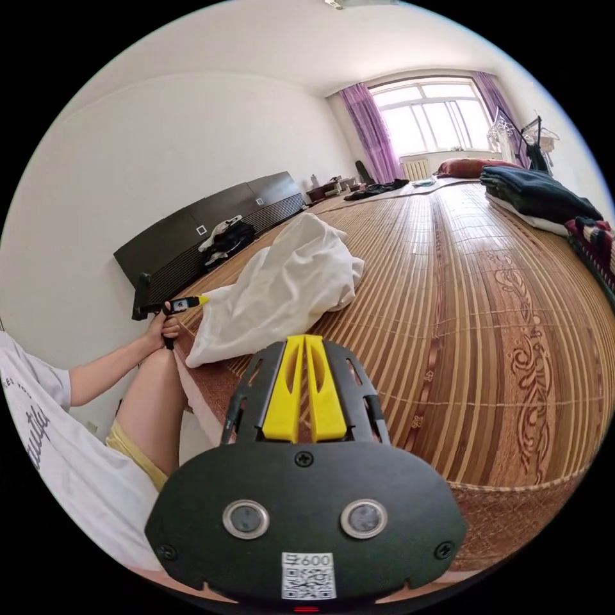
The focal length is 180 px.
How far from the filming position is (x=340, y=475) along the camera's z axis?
0.039 metres

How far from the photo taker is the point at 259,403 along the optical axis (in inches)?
2.70

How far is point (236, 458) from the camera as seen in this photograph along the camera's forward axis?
4.2 cm

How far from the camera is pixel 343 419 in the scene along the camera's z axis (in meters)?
0.063

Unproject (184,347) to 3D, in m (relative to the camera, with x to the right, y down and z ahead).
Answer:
(-0.313, 0.081, 0.387)

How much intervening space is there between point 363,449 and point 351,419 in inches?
0.64

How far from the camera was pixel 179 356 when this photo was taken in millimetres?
368

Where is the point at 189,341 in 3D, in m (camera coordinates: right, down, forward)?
(-0.308, 0.066, 0.402)

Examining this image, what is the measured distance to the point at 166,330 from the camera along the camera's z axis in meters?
0.391

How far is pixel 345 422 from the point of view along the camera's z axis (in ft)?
0.201

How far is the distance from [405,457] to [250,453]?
0.160 ft

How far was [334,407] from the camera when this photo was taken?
0.068 m

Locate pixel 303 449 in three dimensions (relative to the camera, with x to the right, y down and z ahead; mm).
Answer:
(-2, 41, 47)

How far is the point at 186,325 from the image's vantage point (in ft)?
1.577
